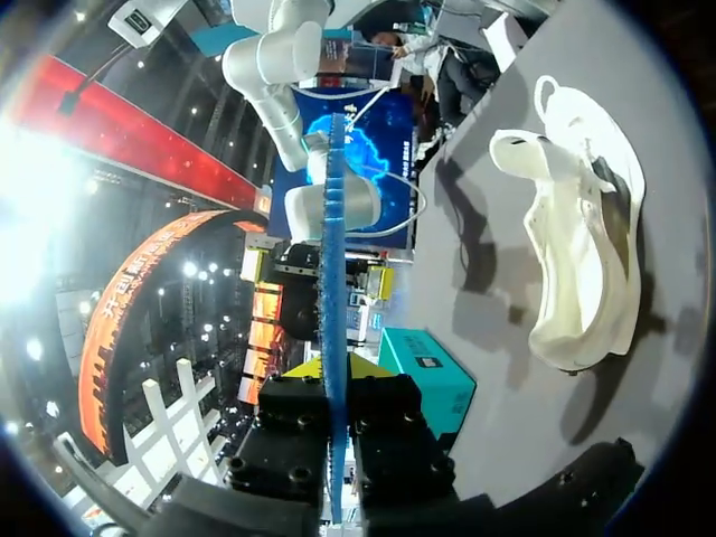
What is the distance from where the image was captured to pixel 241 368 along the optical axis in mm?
6727

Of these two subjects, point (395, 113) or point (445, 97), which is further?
point (395, 113)

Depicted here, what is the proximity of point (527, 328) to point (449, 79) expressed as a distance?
1.76 meters

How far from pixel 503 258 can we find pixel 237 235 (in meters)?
6.93

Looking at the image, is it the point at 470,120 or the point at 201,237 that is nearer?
the point at 470,120

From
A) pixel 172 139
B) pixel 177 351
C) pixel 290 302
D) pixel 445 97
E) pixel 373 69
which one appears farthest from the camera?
pixel 177 351

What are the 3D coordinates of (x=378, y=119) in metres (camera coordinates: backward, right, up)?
(-2.622, 0.365, 1.928)

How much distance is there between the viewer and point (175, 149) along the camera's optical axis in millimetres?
3007

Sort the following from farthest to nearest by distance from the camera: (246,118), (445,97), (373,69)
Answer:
(246,118)
(373,69)
(445,97)

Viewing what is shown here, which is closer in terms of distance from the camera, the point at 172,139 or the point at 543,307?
the point at 543,307

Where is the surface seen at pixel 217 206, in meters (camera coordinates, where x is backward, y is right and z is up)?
(-4.973, -3.225, 1.494)

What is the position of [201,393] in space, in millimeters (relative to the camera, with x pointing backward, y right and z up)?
(-4572, -3815, -3219)

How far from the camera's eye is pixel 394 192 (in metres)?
2.66

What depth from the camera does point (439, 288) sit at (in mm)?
659

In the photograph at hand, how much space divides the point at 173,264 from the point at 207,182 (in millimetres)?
1921

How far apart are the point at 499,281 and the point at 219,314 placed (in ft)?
22.60

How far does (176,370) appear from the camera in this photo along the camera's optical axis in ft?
13.80

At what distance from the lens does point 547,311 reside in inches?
5.67

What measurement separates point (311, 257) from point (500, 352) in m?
0.34

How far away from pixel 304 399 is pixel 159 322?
18.719 ft

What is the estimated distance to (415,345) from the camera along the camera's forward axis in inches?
22.95

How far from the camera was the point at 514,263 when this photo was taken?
12.62 inches

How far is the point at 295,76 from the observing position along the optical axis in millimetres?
317
